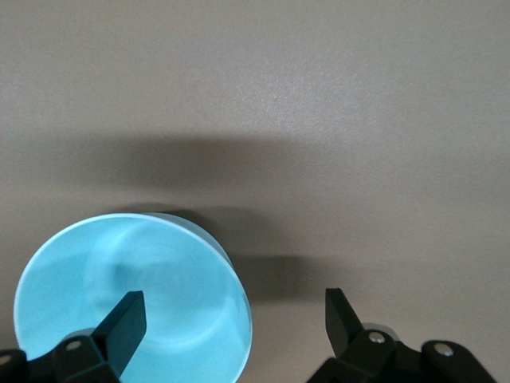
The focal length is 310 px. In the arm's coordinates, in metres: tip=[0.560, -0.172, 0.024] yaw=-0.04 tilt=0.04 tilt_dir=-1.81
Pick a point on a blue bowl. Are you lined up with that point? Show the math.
Blue bowl: at (108, 255)
Where the gripper would land: (239, 278)
Error right in the picture ~ -0.084 m
Error up in the picture ~ 0.015 m
Picture right, in the arm's axes = (cos(yaw), sin(yaw)) = (cos(-0.04), sin(-0.04)) = (0.999, -0.040)
Picture up, in the arm's axes = (-sin(yaw), cos(yaw)) = (0.040, 0.999)
Move = error right * picture right + error up * picture up = -0.084 * (0.999, -0.040) + 0.015 * (0.040, 0.999) = (-0.083, 0.018) m
New position = tip + move = (0.560, -0.172) + (-0.083, 0.018) = (0.477, -0.154) m
Length of the move = sqrt((-0.083)**2 + 0.018**2) = 0.085 m
Lined up (within 0.02 m)? 0.085 >= 0.02, so no
